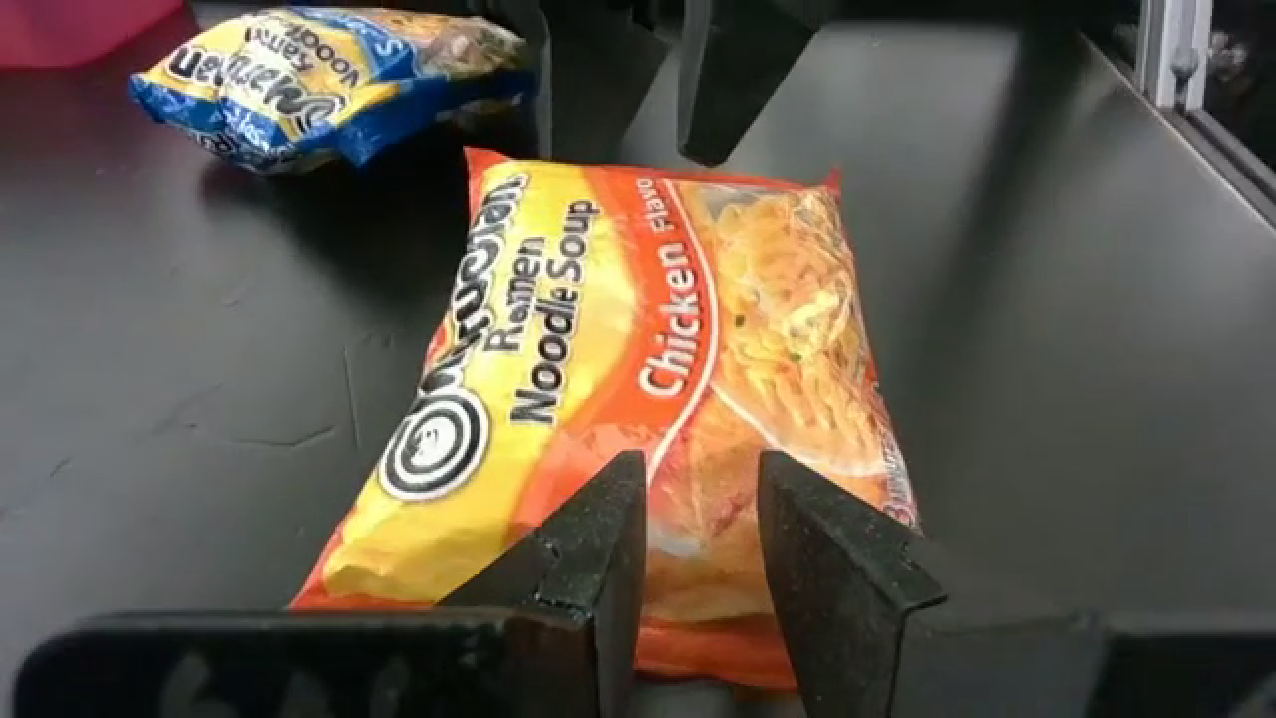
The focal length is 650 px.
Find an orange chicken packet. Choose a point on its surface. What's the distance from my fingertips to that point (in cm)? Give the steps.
Where the fingertips would meet: pixel (703, 478), depth ~ 11.0 cm
Orange chicken packet: pixel (658, 379), depth ~ 12.0 cm
Forward = object depth - fingertip depth = 12.0 - 11.0 = 1.0 cm
Right of the fingertips ~ -0.7 cm
Down from the fingertips ~ -1.6 cm
Distance = sqrt(forward**2 + right**2 + down**2) = sqrt(1.0**2 + (-0.7)**2 + (-1.6)**2) = 2.0 cm
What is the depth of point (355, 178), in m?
0.24
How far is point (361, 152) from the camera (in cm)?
20.0
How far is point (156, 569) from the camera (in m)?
0.13
